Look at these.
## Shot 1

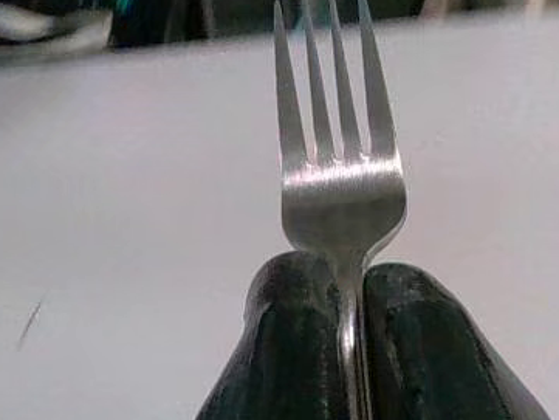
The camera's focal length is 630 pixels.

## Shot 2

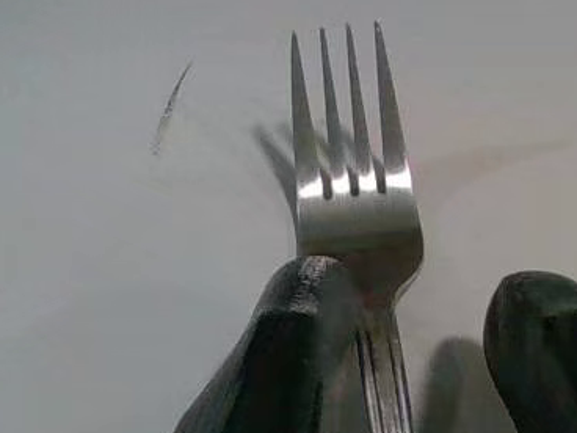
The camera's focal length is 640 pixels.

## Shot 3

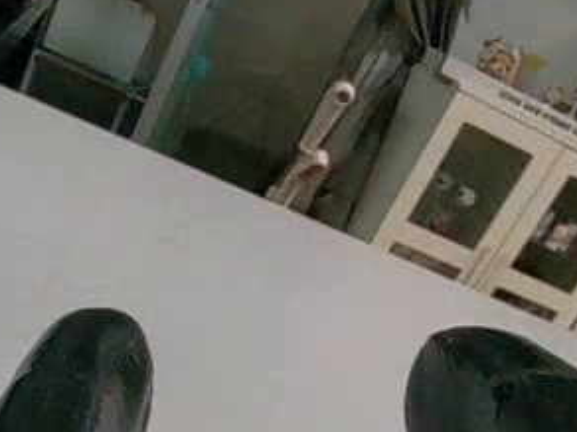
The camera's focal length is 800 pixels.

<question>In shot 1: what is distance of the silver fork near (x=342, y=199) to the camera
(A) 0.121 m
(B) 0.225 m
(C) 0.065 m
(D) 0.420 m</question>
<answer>A</answer>
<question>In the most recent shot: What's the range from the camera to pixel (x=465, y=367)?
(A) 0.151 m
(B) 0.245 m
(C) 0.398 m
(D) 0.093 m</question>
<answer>D</answer>
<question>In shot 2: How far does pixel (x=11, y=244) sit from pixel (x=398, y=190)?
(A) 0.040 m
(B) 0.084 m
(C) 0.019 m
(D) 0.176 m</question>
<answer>B</answer>
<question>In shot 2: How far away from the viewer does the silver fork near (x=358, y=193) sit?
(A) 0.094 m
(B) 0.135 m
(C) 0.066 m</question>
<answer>B</answer>
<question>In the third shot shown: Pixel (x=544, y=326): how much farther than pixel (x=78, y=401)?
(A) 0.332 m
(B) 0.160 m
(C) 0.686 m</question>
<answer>C</answer>
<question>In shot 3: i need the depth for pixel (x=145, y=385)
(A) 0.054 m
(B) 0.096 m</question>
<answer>B</answer>
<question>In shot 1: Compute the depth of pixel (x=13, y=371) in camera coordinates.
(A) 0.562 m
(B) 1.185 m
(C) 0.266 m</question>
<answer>C</answer>
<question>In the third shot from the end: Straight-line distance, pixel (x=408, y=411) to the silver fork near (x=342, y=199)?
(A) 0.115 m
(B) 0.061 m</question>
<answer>B</answer>
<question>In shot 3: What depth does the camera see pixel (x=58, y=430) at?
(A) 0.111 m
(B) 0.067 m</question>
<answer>B</answer>
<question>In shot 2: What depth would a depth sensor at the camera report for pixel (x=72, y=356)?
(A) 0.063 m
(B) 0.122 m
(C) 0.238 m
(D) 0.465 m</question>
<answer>B</answer>
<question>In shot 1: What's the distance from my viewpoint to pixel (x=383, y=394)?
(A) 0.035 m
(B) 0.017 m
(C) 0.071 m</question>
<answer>C</answer>
